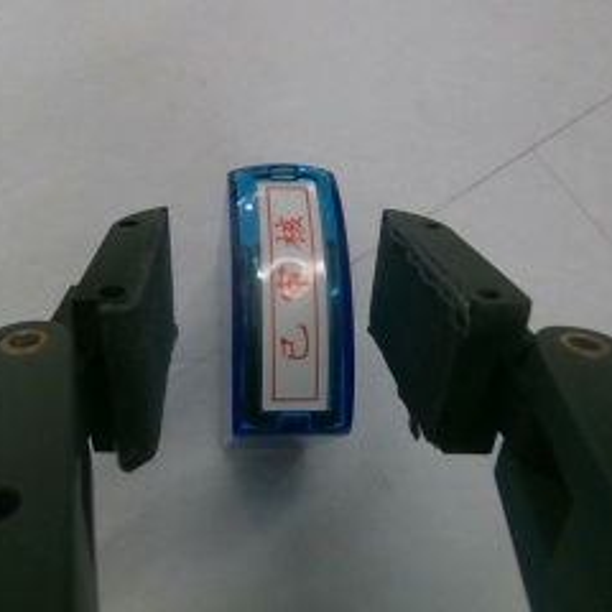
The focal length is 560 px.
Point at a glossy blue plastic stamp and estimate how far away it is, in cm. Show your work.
Position in the image: (291, 304)
Opposite edges: (290, 167), (290, 437)
Apparent size = 437 - 167 = 270 px
Real size ≈ 4.5 cm
Depth = focal length * real size / apparent size = 560 * 4.5 / 270 = 9.3 cm
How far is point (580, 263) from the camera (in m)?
0.151
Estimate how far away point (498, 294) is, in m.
0.080
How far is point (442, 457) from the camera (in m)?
0.136
